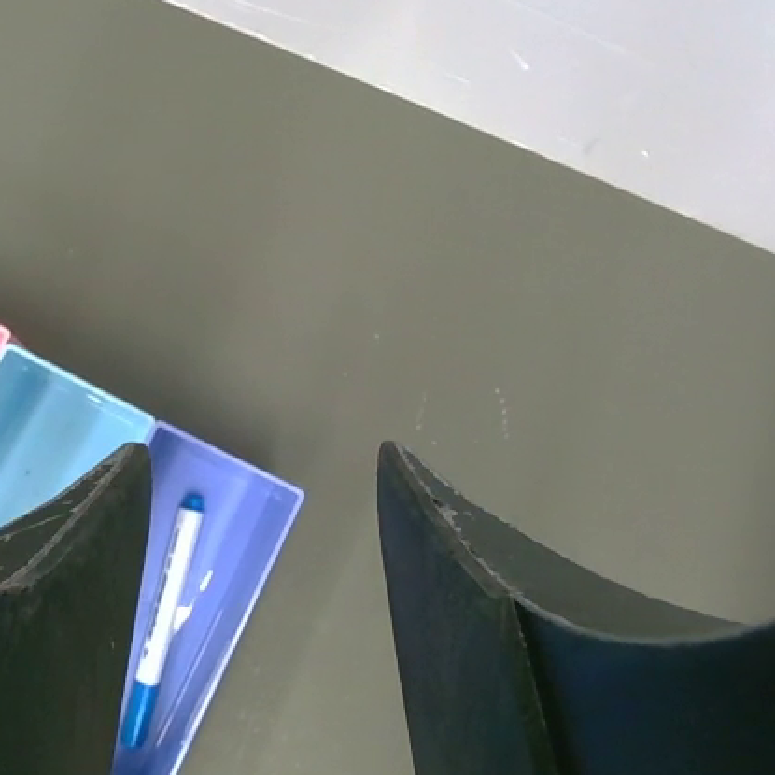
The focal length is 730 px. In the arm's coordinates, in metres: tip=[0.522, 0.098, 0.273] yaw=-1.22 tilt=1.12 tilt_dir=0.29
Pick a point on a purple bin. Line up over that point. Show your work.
Purple bin: at (251, 510)
Where the gripper would land: (205, 507)
Offset right in the image ≈ 0.024 m
Offset up in the image ≈ -0.001 m
Image right, in the arm's axes = (cos(yaw), sin(yaw)) = (cos(-1.22), sin(-1.22)) = (0.344, -0.939)
Image up, in the arm's axes = (-sin(yaw), cos(yaw)) = (0.939, 0.344)
Move = offset right · image right + offset up · image up = 0.024 · (0.344, -0.939) + (-0.001) · (0.939, 0.344) = (0.007, -0.023) m
New position = tip + move = (0.522, 0.098) + (0.007, -0.023) = (0.529, 0.075) m
Distance to move = √(0.007² + (-0.023)²) = 0.024 m
Lined up before moving (within 0.02 m)? 0.024 ≥ 0.02, so no
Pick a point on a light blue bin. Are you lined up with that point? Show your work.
Light blue bin: at (40, 426)
Where the gripper would land: (205, 507)
Offset right in the image ≈ -0.087 m
Offset up in the image ≈ 0.041 m
Image right, in the arm's axes = (cos(yaw), sin(yaw)) = (cos(-1.22), sin(-1.22)) = (0.344, -0.939)
Image up, in the arm's axes = (-sin(yaw), cos(yaw)) = (0.939, 0.344)
Move = offset right · image right + offset up · image up = -0.087 · (0.344, -0.939) + 0.041 · (0.939, 0.344) = (0.009, 0.096) m
New position = tip + move = (0.522, 0.098) + (0.009, 0.096) = (0.531, 0.194) m
Distance to move = √(0.009² + 0.096²) = 0.096 m
Lined up (within 0.02 m)? 0.096 ≥ 0.02, so no
